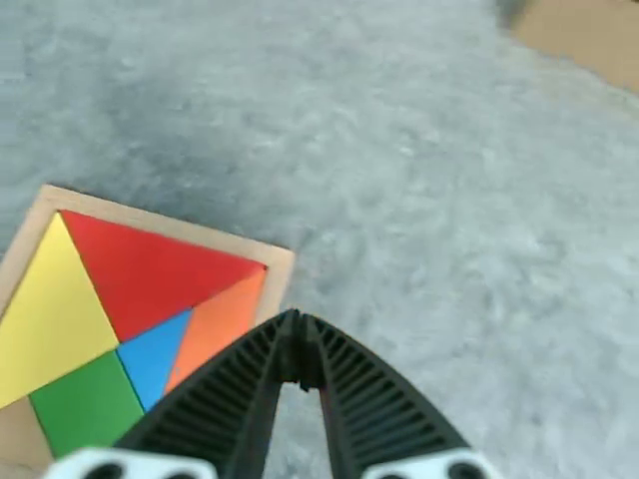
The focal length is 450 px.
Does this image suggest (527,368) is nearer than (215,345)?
No

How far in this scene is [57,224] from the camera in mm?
203

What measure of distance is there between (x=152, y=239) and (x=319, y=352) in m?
0.129

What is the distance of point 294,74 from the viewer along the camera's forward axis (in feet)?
0.823

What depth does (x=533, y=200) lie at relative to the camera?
0.242m

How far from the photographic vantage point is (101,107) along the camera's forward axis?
0.233 metres

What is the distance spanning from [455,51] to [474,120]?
47 millimetres

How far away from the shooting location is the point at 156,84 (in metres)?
0.240

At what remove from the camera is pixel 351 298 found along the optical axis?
216 mm

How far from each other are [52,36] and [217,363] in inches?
9.25

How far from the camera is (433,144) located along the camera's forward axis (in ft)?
0.808

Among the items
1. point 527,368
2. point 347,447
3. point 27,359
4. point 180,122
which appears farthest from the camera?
point 180,122

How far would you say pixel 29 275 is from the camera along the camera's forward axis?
195 millimetres

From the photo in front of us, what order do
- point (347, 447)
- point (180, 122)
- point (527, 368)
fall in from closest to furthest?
point (347, 447)
point (527, 368)
point (180, 122)

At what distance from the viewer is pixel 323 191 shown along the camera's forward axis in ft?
0.759

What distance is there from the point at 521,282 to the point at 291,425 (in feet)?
0.431

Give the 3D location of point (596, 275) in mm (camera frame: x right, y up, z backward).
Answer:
(136, -19, -232)

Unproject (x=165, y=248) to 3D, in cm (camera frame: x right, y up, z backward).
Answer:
(-7.5, -0.4, -20.4)

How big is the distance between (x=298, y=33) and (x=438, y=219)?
134 mm

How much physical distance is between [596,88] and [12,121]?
323mm

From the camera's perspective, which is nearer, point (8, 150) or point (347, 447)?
point (347, 447)

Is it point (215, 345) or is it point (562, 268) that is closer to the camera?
point (215, 345)

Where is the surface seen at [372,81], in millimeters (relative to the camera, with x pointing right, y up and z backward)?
(23, 90, -255)
